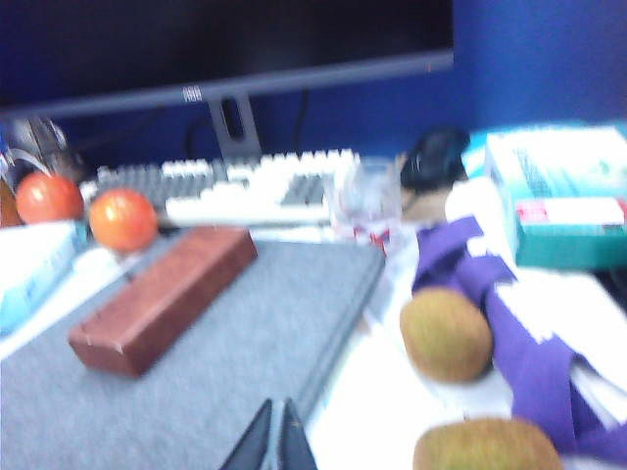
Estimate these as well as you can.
### So how far away from us is the spot at (194, 60) in this picture, in millimeters?
about 526 mm

### Quick one: depth of the spot at (234, 398), in millimeters?
about 282 mm

### Seen from the camera, which is farther off, the spot at (314, 314) or the spot at (264, 227)?
the spot at (264, 227)

### Could you figure out which of the spot at (424, 64) and the spot at (428, 287) is farther away?
the spot at (424, 64)

### Find the depth of the spot at (146, 434). Answer in millimeters.
about 270 mm

### What is the distance between the spot at (314, 314) and the spot at (428, 287), measured point to point, in millimeters?
about 101 mm

